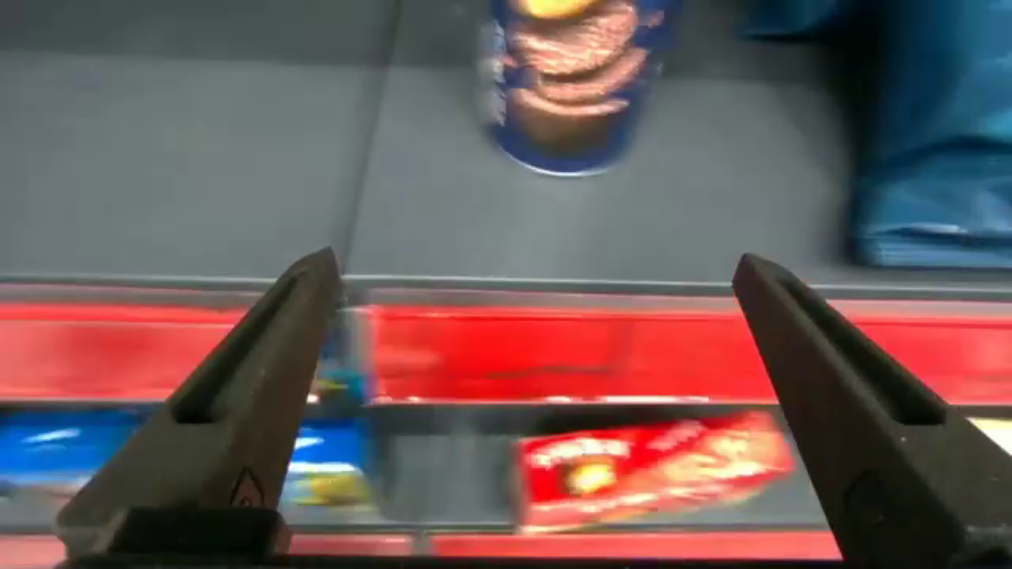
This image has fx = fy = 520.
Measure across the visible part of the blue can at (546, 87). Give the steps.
Real span ≈ 6.4 cm
Edge pixels: (486, 87), (644, 87)
Span in pixels = 644 - 486 = 158 px
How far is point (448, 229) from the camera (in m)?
0.20
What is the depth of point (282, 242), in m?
0.19
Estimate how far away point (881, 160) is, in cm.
20.8
